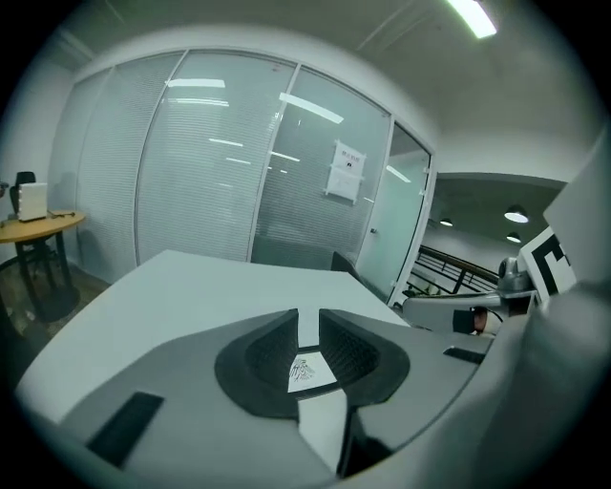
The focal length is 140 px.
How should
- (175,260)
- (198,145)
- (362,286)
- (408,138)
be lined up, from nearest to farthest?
(175,260) < (362,286) < (198,145) < (408,138)

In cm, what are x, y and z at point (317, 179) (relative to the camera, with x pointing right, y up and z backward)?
(9.0, 55.1, -119.9)

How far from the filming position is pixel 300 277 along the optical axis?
675 mm

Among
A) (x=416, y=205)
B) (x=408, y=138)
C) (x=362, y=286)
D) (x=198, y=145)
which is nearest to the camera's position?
(x=362, y=286)

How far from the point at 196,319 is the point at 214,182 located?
1.03 metres

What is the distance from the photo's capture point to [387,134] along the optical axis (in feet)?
4.17

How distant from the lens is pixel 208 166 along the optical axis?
908 mm

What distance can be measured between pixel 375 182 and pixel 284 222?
3.420 feet

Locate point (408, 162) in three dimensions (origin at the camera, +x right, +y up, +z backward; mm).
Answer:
(1339, 1051, -1541)

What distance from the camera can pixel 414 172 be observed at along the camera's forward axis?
1.62 m

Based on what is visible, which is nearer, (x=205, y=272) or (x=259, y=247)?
(x=205, y=272)

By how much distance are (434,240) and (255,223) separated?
8464 mm

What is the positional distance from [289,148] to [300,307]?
115.9 cm

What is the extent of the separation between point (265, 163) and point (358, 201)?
0.94 metres

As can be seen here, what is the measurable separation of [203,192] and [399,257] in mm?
2489

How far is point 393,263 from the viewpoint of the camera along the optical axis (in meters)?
2.00

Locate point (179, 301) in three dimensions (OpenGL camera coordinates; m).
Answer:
(-0.373, -0.174, -0.320)

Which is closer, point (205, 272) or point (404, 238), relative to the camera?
point (205, 272)

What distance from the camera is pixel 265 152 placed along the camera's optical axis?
1013 millimetres

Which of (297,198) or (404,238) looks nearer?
(297,198)

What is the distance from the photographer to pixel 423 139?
1.43m

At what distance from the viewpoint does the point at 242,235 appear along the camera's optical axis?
3.716 feet

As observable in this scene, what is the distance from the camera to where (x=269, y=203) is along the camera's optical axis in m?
1.14
